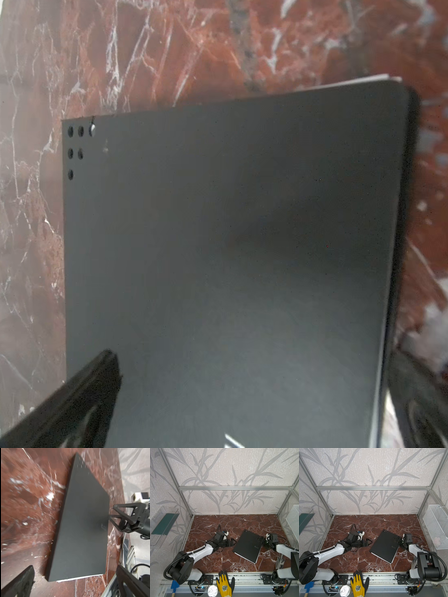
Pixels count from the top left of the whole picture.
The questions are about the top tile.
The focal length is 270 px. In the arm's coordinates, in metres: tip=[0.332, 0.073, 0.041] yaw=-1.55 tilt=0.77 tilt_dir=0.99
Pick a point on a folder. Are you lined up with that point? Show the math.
Folder: pixel (229, 256)
Going straight down, the gripper lands at: (282, 335)
Offset right in the image ≈ -0.028 m
Offset up in the image ≈ 0.027 m
Image right, in the arm's axes = (cos(yaw), sin(yaw)) = (cos(-1.55), sin(-1.55)) = (0.021, -1.000)
Image up, in the arm's axes = (-sin(yaw), cos(yaw)) = (1.000, 0.021)
Move = offset right × image right + offset up × image up = -0.028 × (0.021, -1.000) + 0.027 × (1.000, 0.021) = (0.026, 0.029) m
New position = tip + move = (0.332, 0.073) + (0.026, 0.029) = (0.358, 0.102) m
Distance to move = √(0.026² + 0.029²) = 0.039 m
Lined up (within 0.02 m)? 0.039 ≥ 0.02, so no
